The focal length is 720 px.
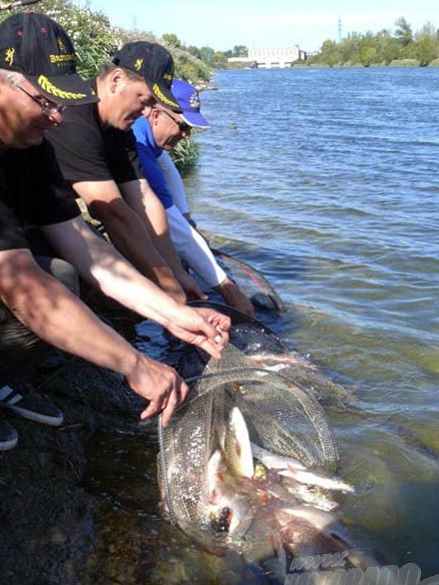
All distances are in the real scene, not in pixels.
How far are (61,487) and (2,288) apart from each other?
47.1 inches

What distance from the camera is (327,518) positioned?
362 centimetres

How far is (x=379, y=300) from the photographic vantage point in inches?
302

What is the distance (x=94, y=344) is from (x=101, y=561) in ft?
3.41

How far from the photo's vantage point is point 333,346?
20.8ft

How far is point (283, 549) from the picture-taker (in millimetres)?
3462

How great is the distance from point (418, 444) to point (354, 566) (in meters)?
1.44

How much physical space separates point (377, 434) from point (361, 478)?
60 cm

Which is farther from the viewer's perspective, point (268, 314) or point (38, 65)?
point (268, 314)

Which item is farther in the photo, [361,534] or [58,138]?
[58,138]

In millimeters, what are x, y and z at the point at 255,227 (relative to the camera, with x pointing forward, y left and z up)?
(11087, -565, 1015)

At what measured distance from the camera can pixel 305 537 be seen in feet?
11.5

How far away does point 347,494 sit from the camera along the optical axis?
4.00m

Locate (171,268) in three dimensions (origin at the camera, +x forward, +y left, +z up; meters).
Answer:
(5.33, 0.36, 0.18)

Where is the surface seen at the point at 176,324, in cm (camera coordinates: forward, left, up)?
(367, 22, -16)

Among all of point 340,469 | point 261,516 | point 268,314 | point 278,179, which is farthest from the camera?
point 278,179

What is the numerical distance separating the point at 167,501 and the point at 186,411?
1.42ft

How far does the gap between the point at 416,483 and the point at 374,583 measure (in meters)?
0.97

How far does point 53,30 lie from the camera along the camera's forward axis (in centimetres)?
310

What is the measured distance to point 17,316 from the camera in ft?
9.61

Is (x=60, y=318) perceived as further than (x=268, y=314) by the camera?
No

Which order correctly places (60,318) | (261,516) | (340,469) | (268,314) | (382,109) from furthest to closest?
(382,109) → (268,314) → (340,469) → (261,516) → (60,318)

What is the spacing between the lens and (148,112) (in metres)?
5.19
